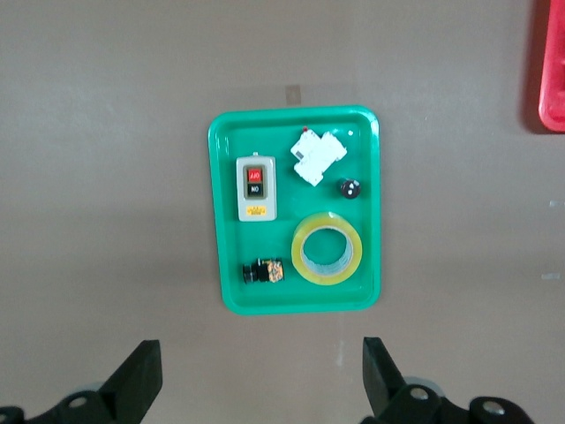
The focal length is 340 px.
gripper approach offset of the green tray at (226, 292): 39.9 centimetres
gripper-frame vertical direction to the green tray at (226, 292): down
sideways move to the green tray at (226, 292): left by 8.9 centimetres
